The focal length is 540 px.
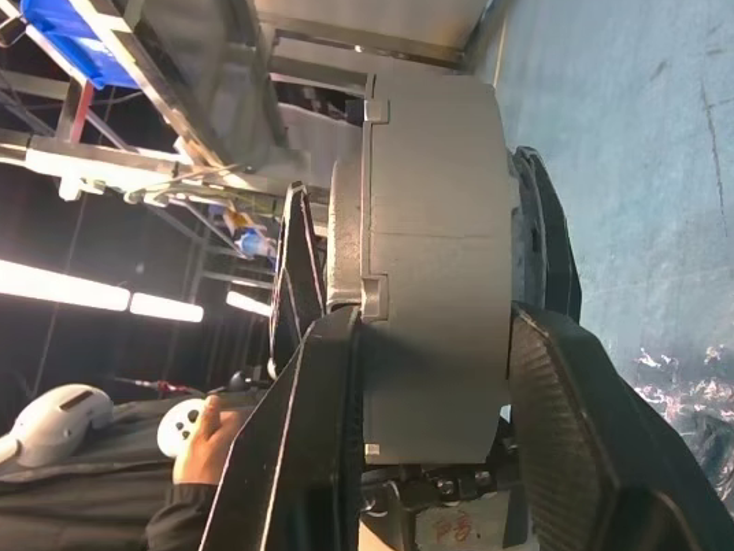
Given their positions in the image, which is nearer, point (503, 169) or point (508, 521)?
point (503, 169)

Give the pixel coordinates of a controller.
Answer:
[177,428]

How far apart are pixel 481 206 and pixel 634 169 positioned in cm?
21.5

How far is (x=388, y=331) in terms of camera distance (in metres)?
0.09

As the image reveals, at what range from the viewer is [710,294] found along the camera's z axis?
0.20 m

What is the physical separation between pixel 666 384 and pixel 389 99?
17.9 cm

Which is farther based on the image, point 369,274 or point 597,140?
point 597,140

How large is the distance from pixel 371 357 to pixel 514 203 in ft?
0.12

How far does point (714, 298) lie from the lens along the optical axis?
196 millimetres

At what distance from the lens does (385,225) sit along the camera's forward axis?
9.3 centimetres

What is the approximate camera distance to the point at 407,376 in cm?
9.3

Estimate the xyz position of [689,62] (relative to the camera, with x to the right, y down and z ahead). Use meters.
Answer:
(0.144, -0.095, 0.235)

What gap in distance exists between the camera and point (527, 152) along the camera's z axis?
11.4 cm

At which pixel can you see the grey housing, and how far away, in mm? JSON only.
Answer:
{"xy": [437, 244], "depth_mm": 91}

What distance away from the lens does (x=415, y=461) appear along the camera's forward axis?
106 mm

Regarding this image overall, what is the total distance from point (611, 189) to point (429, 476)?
221mm

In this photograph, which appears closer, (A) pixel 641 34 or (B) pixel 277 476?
(B) pixel 277 476

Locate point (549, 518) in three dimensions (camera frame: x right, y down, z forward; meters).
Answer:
(0.025, 0.033, 0.073)

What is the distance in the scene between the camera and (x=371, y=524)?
0.462 ft
